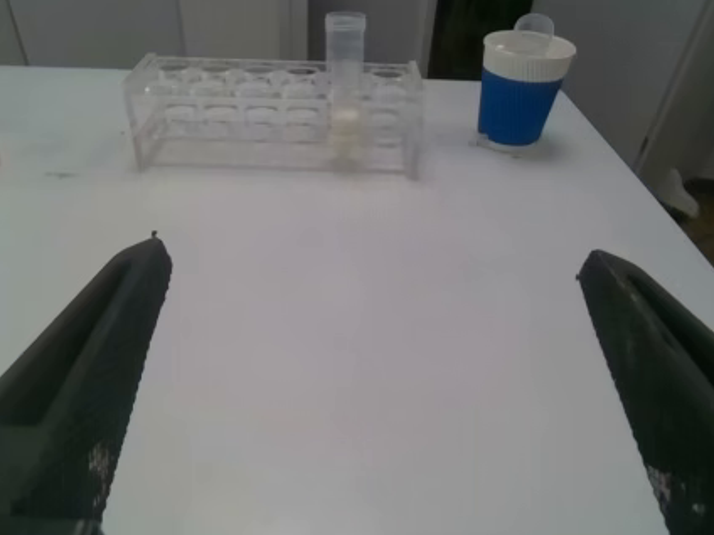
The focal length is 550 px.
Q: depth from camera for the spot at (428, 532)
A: 9.0 inches
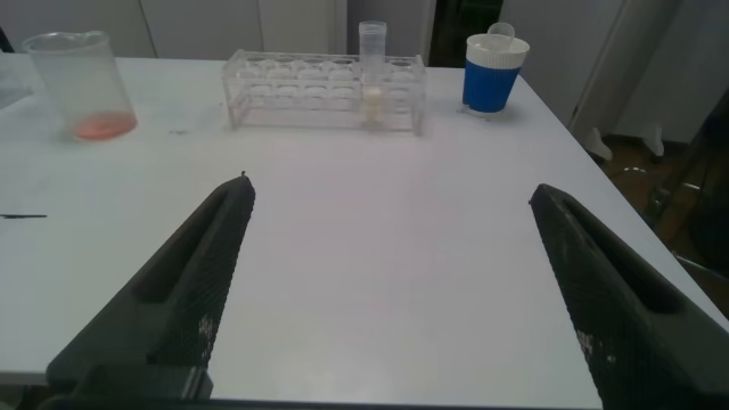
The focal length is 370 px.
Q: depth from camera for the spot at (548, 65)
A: 57.1 inches
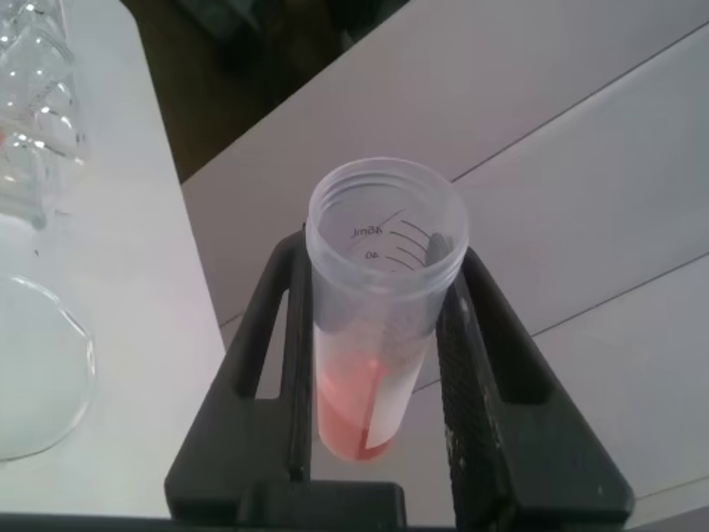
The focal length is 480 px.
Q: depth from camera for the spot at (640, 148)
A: 38.5 inches
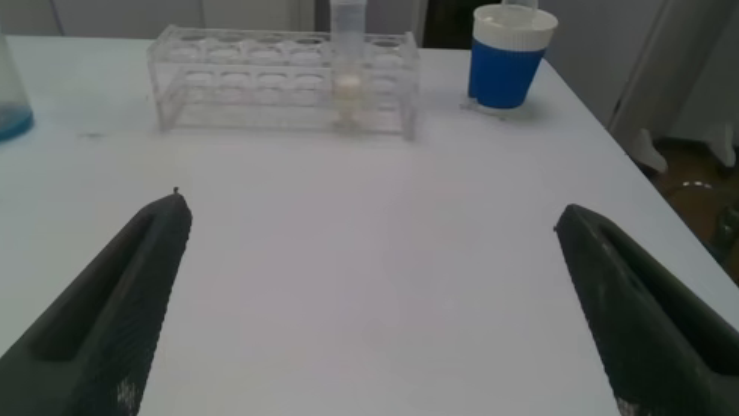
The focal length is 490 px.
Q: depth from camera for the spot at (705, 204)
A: 63.9 inches
